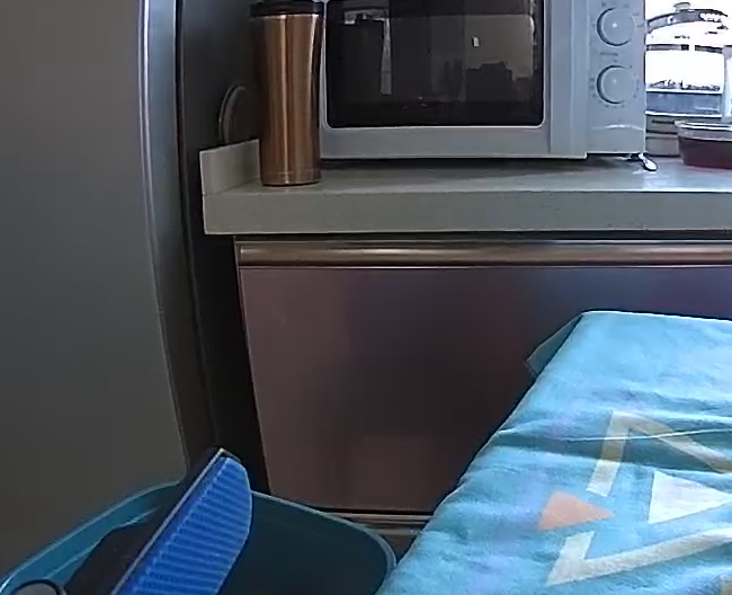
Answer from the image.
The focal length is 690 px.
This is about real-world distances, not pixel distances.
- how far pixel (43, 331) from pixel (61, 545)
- Approximately 37cm.
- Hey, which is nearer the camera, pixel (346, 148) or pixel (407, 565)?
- Pixel (407, 565).
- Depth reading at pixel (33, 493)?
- Approximately 76cm.
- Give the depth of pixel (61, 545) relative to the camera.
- Approximately 36cm.
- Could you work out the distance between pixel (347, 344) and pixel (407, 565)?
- Approximately 47cm.
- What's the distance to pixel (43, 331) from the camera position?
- Approximately 68cm.
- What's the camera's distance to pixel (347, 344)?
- Approximately 73cm.
